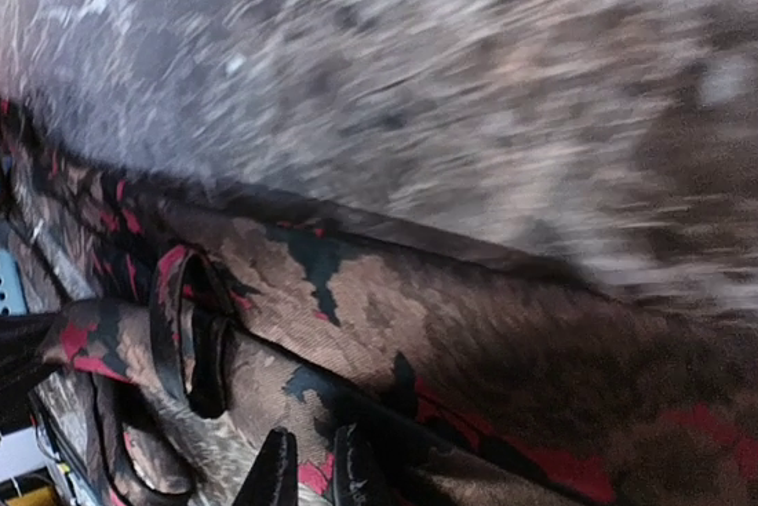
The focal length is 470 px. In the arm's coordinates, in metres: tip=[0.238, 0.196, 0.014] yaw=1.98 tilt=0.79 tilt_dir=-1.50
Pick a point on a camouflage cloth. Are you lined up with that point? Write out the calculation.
Camouflage cloth: at (524, 403)
Where the gripper would land if it went straight down: (322, 442)
Error right in the picture ≈ 0.040 m
Error up in the picture ≈ 0.026 m
Picture right, in the arm's axes = (cos(yaw), sin(yaw)) = (cos(1.98), sin(1.98)) = (-0.398, 0.917)
Picture up, in the arm's axes = (-sin(yaw), cos(yaw)) = (-0.917, -0.398)
Move = error right × picture right + error up × picture up = 0.040 × (-0.398, 0.917) + 0.026 × (-0.917, -0.398) = (-0.040, 0.026) m
Target = tip + move = (0.238, 0.196) + (-0.040, 0.026) = (0.198, 0.222) m
Distance to move = √((-0.040)² + 0.026²) = 0.048 m
Lined up (within 0.02 m)? 0.048 ≥ 0.02, so no
